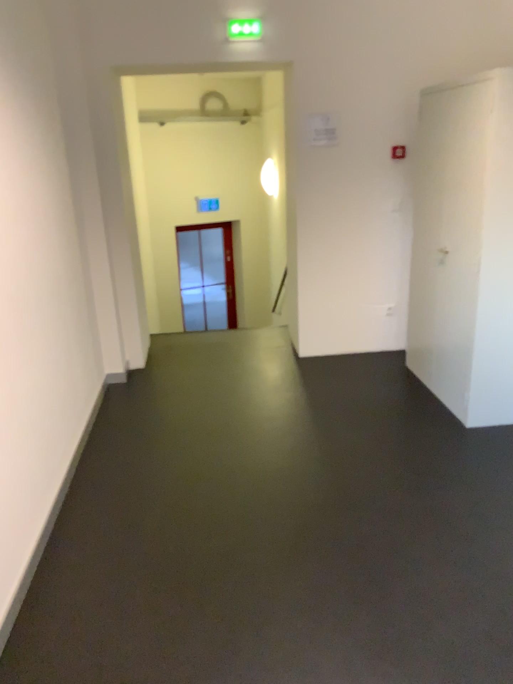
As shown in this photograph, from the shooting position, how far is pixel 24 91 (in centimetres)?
254

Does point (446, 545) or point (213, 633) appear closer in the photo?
point (213, 633)

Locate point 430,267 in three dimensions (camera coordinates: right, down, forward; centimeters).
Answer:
(113, -44, 362)

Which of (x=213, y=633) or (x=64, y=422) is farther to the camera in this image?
(x=64, y=422)

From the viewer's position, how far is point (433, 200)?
3.52 m

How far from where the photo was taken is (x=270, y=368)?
4273 mm

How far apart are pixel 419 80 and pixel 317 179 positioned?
3.13 ft

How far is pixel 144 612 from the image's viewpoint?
2.02 m

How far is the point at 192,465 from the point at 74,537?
2.40 ft

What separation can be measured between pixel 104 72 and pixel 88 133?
1.39ft

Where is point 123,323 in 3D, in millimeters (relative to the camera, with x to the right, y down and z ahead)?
(-977, -83, 4121)

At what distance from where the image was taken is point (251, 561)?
2.25 m

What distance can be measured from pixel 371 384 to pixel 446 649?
218 cm

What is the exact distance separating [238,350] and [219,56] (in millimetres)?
2237

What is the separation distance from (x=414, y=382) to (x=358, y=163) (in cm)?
163

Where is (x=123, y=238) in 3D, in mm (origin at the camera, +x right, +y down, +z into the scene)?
(-981, -716, 4137)

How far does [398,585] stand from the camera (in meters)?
2.10

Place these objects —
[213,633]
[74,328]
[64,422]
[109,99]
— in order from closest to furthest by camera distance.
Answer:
[213,633] → [64,422] → [74,328] → [109,99]

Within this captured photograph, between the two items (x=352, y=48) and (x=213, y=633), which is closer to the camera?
(x=213, y=633)

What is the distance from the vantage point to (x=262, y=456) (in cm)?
303

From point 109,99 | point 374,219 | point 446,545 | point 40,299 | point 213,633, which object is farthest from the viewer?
point 374,219

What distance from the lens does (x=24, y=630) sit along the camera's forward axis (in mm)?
1966

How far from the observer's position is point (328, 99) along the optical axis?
12.7 ft
